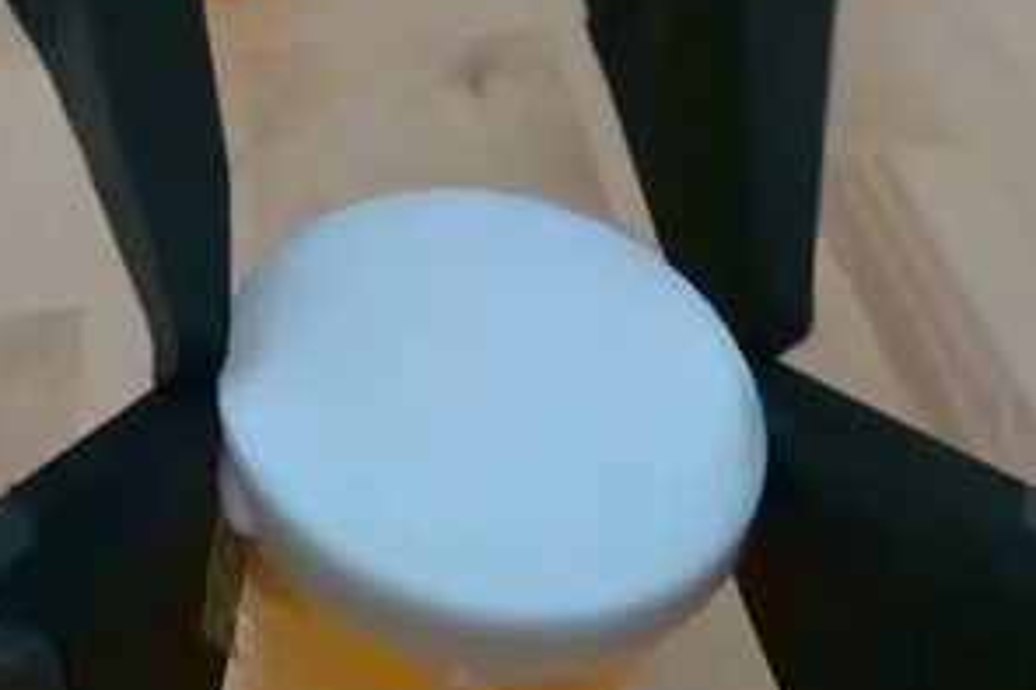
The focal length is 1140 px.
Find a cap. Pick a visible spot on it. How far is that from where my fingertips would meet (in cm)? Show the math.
Where the fingertips would meet: at (489, 406), depth ≈ 11.0 cm
Cap: at (495, 411), depth ≈ 9.2 cm
Forward = object depth - fingertip depth = 9.2 - 11.0 = -1.8 cm
Right of the fingertips ≈ -0.1 cm
Down from the fingertips ≈ -0.3 cm
Total distance = sqrt(forward^2 + right^2 + down^2) = sqrt((-1.8)^2 + (-0.1)^2 + (-0.3)^2) = 1.8 cm
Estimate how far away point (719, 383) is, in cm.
9.4
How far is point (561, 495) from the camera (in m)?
0.088
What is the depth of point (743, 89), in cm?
10.6
